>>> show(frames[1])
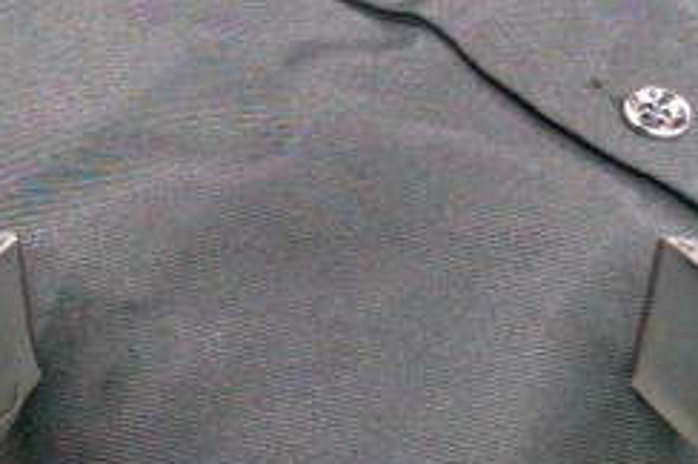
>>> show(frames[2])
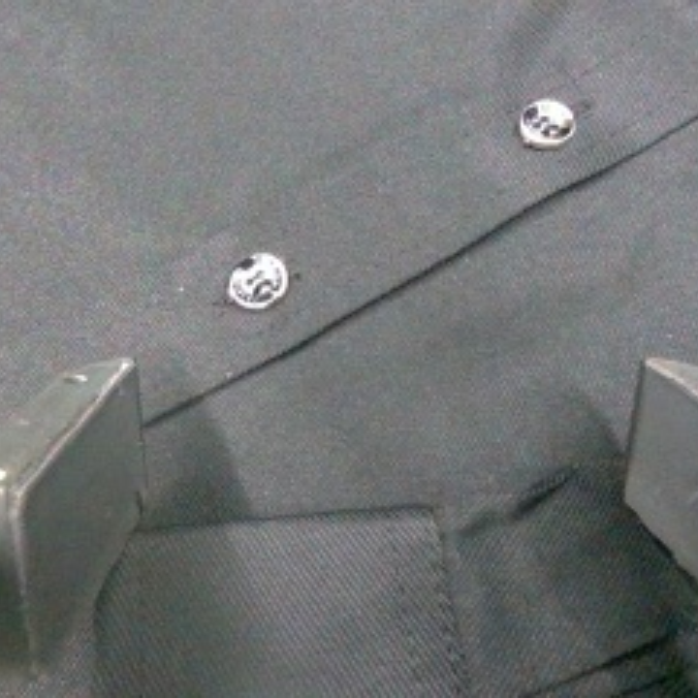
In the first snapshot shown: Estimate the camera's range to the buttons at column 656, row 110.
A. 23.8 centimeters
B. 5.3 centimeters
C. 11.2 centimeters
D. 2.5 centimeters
C. 11.2 centimeters

